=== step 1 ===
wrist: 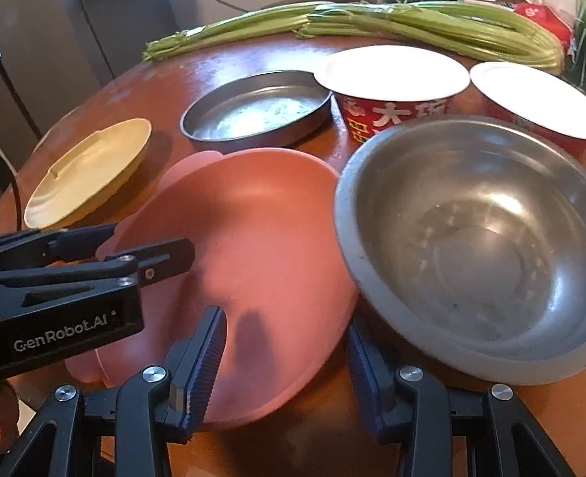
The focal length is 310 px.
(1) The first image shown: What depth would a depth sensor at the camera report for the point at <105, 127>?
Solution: 361 mm
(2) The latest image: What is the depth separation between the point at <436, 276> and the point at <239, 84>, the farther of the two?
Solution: 156 mm
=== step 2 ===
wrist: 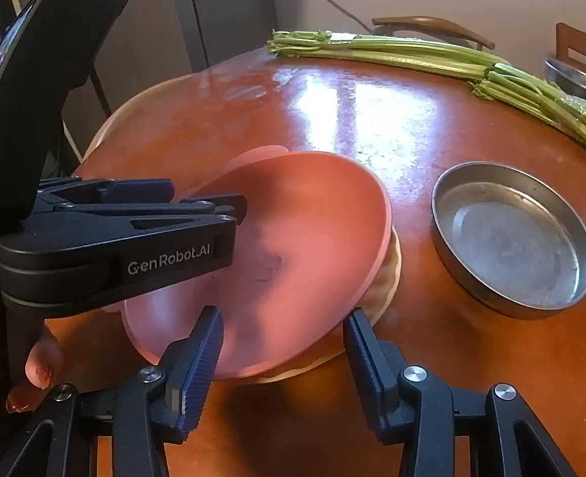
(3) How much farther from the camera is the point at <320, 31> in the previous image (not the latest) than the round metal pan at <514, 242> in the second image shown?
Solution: 233 mm
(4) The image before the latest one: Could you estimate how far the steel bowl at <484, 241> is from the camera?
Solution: 145 mm
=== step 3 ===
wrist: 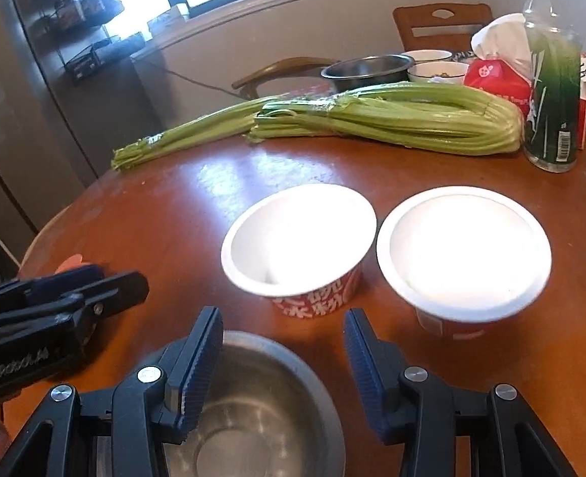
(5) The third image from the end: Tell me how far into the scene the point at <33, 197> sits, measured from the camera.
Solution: 232 mm
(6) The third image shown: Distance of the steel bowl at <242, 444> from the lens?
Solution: 159 mm
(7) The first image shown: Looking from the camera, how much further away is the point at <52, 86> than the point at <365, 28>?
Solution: 370 mm
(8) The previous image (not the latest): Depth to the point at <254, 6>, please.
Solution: 926 mm
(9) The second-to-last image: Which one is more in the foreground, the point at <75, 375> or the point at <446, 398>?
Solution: the point at <446, 398>
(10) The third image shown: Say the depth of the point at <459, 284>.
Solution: 190 mm
